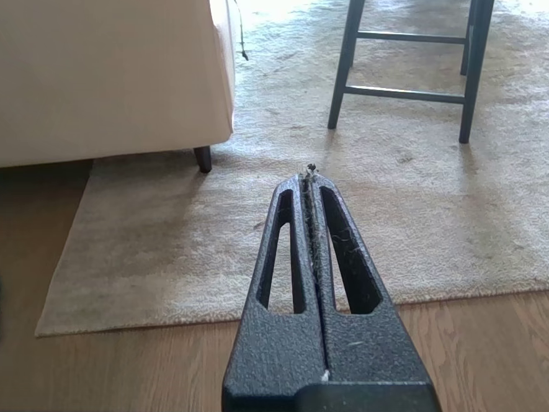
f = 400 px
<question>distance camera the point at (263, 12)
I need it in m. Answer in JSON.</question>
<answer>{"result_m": 1.730}</answer>
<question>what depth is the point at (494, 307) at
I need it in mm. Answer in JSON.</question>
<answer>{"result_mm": 780}</answer>
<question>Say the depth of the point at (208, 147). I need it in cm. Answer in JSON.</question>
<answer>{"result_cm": 105.2}</answer>
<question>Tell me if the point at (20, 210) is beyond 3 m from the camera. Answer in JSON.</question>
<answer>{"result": false}</answer>
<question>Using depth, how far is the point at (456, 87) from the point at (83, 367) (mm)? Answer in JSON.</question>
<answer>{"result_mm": 1272}</answer>
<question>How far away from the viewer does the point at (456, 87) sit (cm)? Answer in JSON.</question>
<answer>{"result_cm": 126.5}</answer>
